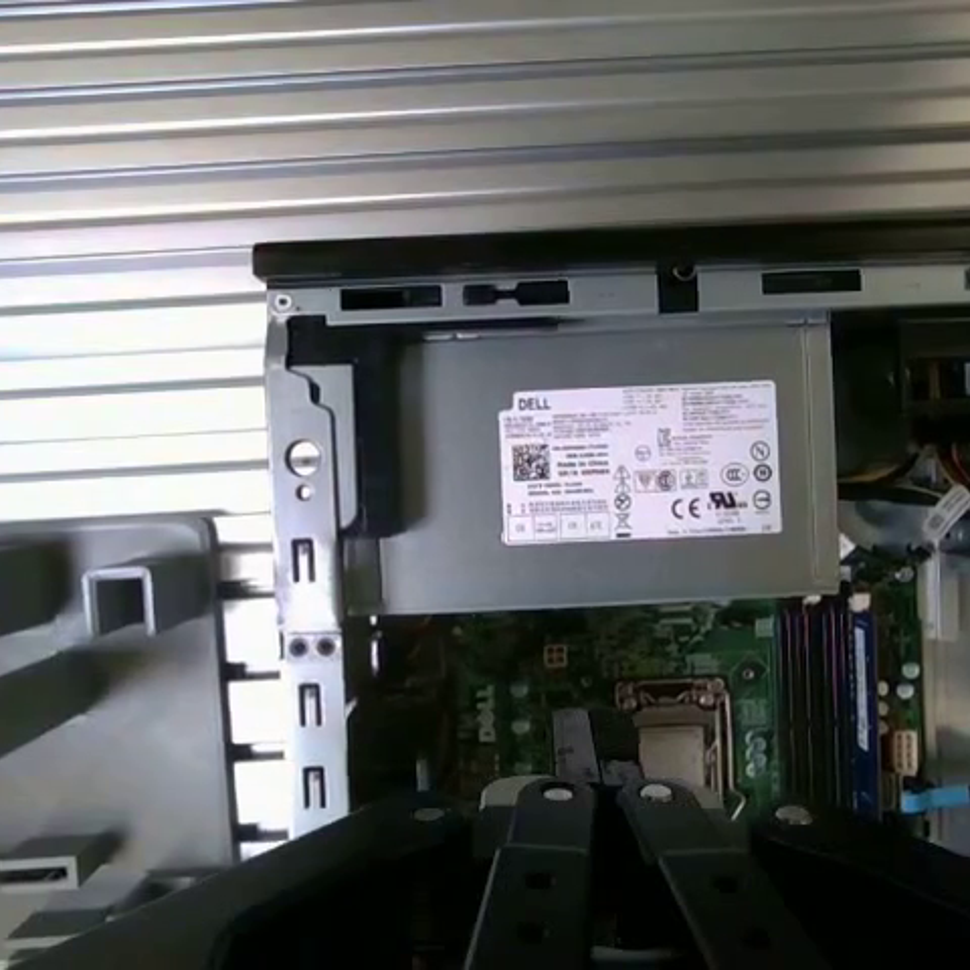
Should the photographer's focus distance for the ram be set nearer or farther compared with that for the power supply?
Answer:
farther
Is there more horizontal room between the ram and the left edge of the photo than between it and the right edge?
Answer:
yes
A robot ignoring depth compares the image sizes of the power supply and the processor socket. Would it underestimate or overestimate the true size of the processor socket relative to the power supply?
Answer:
underestimate
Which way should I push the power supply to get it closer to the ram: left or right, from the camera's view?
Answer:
right
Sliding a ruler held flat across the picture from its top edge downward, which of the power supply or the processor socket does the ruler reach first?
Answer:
the power supply
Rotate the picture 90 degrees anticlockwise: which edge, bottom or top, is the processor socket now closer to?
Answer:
top
